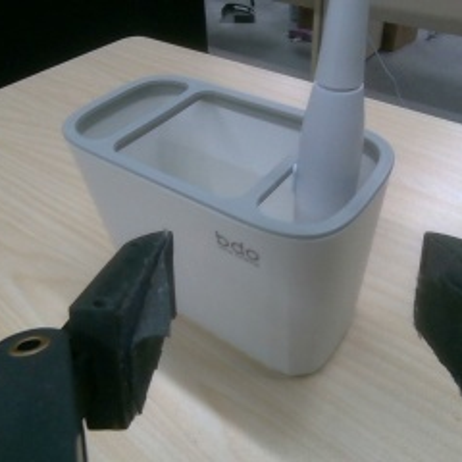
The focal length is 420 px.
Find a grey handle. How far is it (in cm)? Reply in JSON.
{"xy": [332, 126], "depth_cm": 14.1}
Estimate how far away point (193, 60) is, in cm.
51.8
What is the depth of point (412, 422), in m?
0.206
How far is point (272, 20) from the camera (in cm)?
223.3
